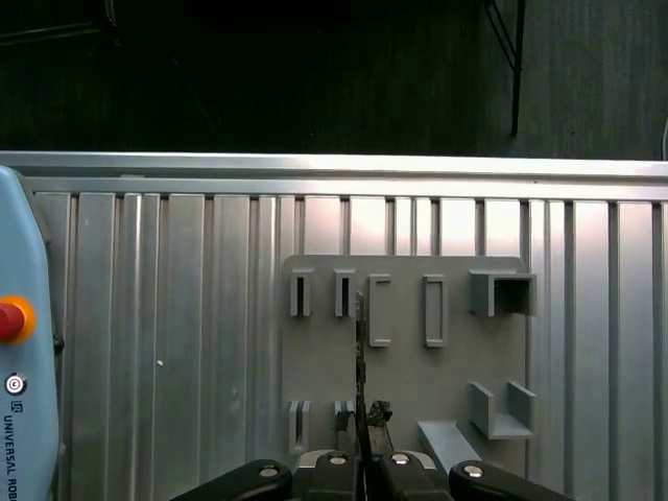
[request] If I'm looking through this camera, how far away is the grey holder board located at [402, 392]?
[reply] Around 35.0 cm
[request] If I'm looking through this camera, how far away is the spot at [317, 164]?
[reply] Around 35.9 cm
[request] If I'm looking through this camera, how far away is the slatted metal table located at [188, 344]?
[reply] Around 35.6 cm
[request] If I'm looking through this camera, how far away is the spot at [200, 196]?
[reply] Around 36.0 cm
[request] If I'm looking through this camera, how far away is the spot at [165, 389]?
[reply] Around 35.5 cm
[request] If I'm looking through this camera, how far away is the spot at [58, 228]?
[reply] Around 35.5 cm
